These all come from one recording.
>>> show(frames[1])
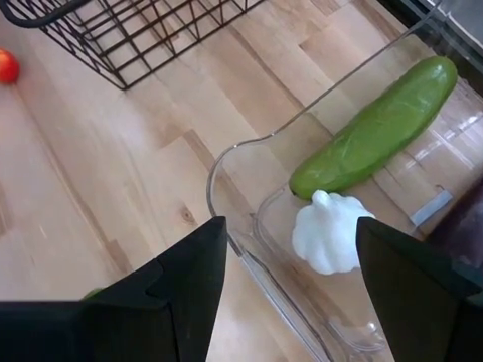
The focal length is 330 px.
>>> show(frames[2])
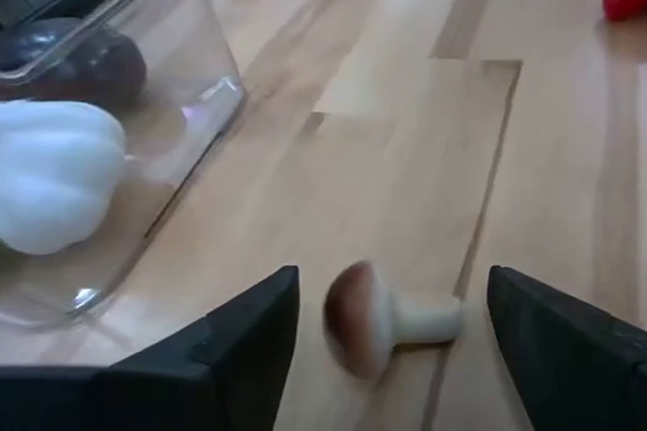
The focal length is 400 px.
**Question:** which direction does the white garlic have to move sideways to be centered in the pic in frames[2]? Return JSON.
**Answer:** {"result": "right"}

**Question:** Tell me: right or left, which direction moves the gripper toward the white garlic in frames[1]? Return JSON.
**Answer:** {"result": "right"}

